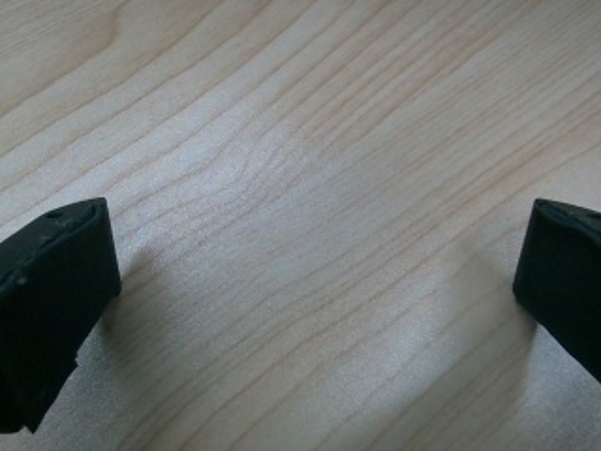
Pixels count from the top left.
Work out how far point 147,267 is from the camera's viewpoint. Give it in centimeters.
Close to 9.6 cm.

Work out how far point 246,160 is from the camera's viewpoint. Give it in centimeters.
Close to 10.9 cm.

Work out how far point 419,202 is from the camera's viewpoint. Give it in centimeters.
Close to 10.6 cm.

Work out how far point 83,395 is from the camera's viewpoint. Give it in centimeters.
Close to 8.5 cm.

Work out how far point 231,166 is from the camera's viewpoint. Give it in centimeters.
Close to 10.8 cm.

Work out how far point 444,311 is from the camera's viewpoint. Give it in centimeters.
Close to 9.5 cm.

